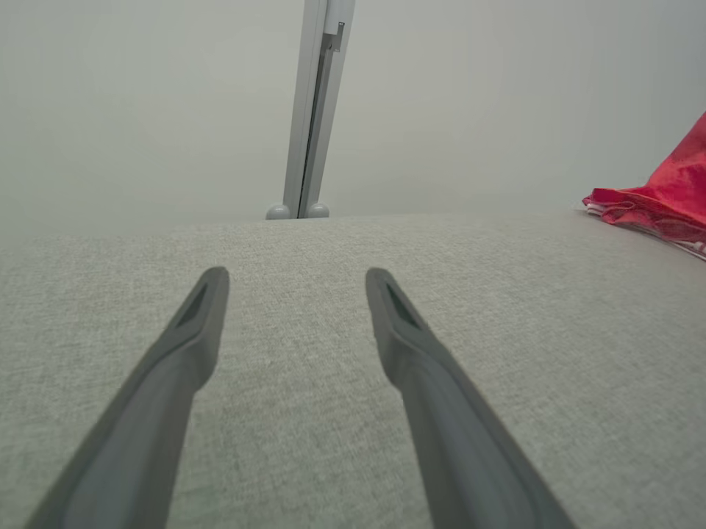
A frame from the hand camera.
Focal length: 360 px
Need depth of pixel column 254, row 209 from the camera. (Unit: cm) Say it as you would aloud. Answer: Fifty-four centimetres
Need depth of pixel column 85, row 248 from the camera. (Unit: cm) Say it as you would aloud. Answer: Nineteen centimetres
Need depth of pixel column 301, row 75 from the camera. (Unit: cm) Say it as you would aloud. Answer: Forty-six centimetres
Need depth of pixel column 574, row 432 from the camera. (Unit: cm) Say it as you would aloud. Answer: Fourteen centimetres
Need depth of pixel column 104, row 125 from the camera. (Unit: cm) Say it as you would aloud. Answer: Thirty-nine centimetres
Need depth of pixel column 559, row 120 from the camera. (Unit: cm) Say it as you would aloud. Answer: Seventy-one centimetres
